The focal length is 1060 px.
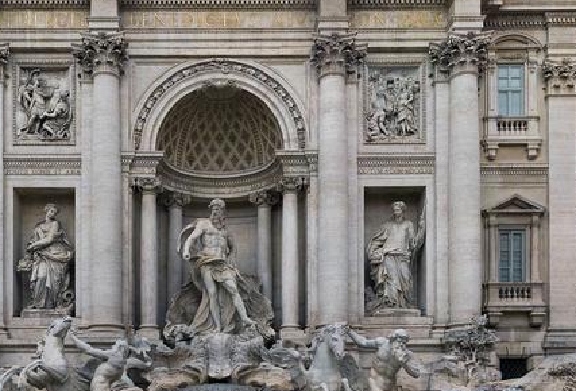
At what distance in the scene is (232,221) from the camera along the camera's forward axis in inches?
1235

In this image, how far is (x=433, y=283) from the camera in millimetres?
29145

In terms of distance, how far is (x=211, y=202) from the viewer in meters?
30.2

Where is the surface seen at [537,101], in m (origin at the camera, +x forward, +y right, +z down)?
(30.66, 7.11, -2.71)

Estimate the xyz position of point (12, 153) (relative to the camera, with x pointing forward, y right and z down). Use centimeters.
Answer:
(2874, -758, -116)

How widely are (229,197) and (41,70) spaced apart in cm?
655

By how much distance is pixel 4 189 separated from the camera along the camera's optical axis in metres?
28.6

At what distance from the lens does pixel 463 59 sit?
28.7 m

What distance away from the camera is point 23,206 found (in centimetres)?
2951

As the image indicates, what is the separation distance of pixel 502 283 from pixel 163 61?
11.3 metres

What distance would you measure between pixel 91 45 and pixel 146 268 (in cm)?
628

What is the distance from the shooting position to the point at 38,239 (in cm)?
2879

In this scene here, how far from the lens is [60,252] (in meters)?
28.9

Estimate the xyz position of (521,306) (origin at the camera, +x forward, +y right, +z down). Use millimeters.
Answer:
(30302, 6456, 3050)

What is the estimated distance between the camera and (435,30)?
96.6 feet

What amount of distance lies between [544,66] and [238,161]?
918cm

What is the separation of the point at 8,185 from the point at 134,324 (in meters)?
5.14

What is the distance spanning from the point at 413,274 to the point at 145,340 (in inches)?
312
